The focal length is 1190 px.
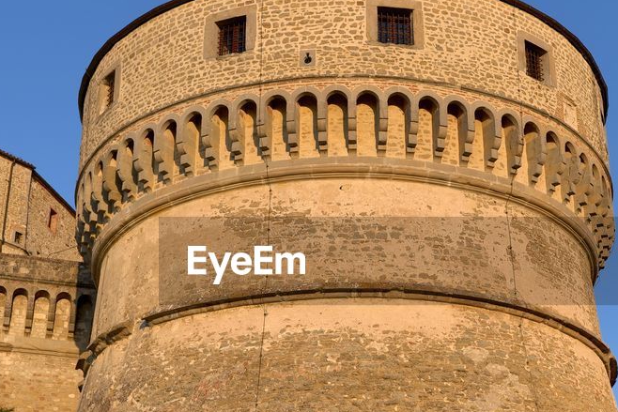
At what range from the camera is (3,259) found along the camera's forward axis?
2115 cm

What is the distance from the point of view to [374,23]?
18095mm

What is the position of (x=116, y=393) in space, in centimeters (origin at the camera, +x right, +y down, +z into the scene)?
(-278, 272, 1719)

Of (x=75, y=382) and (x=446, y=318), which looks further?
(x=75, y=382)

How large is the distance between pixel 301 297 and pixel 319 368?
1.10 m

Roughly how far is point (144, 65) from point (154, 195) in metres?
2.38

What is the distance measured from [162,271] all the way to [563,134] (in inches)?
256

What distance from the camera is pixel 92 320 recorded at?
2052 cm

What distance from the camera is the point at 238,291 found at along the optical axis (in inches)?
659

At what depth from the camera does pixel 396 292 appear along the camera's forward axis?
53.3ft

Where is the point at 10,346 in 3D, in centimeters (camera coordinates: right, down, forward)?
(-511, 242, 2042)

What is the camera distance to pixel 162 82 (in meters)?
18.7

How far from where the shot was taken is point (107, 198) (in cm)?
1911

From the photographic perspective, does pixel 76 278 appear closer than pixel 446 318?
No

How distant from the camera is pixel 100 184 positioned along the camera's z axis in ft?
63.0

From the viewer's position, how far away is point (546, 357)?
16.8 metres

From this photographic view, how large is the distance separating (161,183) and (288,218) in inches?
92.5

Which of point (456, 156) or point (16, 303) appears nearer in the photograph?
point (456, 156)

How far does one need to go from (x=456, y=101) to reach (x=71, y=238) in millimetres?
20702

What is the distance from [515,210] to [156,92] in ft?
19.2

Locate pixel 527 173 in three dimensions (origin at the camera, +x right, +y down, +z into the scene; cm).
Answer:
(332, -50, 1803)
